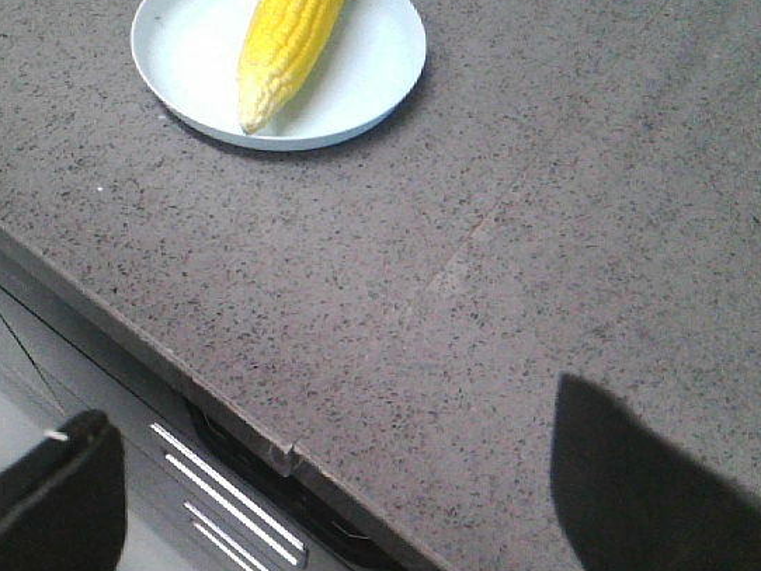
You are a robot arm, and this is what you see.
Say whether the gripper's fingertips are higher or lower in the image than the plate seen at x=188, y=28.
lower
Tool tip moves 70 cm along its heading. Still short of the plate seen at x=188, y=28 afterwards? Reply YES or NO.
NO
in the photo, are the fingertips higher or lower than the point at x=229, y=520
higher
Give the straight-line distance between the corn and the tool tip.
34.1 cm
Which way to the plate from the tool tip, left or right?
left
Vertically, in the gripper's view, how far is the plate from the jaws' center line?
up 5.7 cm
